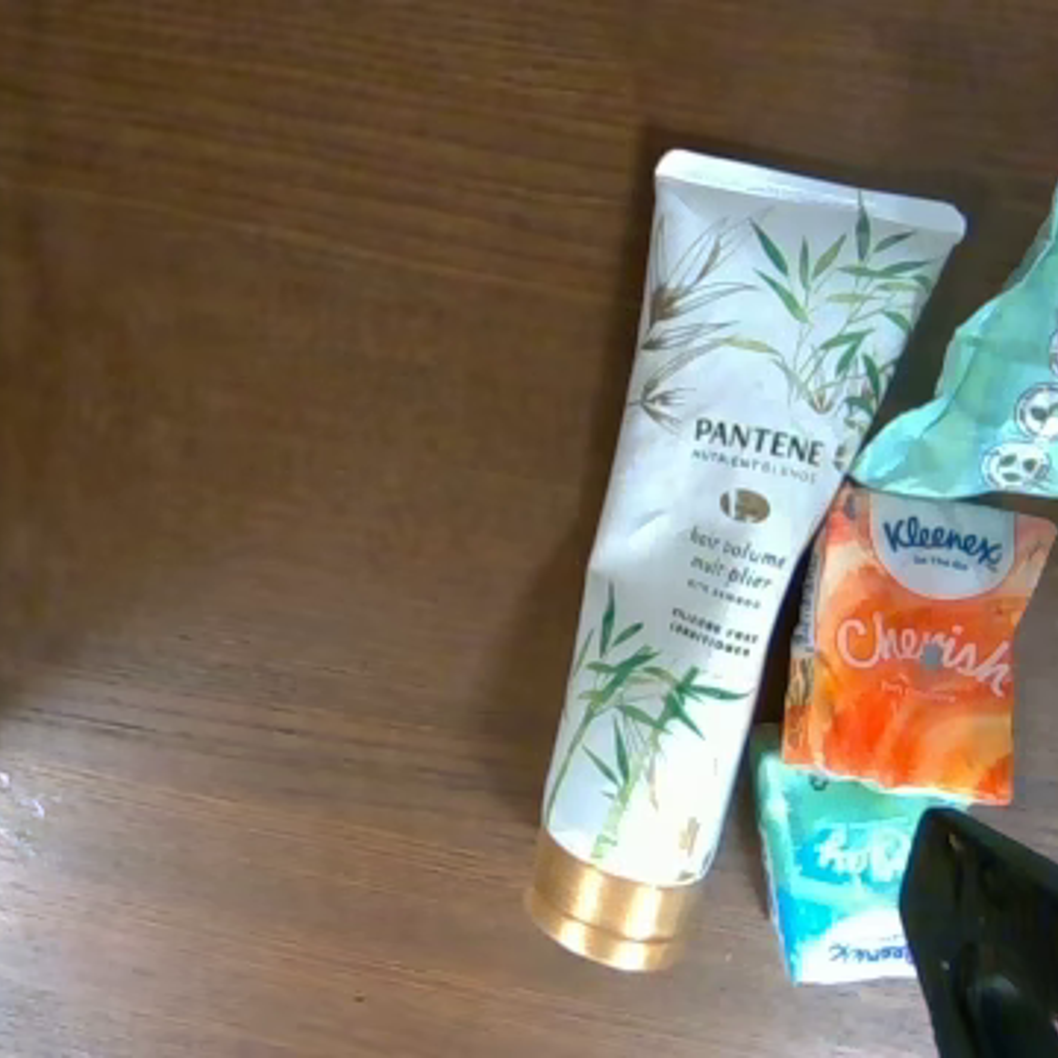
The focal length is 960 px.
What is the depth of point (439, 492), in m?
0.282
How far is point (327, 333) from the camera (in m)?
0.274
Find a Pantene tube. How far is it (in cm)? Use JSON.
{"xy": [794, 265], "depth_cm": 23.4}
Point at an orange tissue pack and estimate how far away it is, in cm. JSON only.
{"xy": [924, 562], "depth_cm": 23.9}
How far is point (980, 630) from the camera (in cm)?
23.4
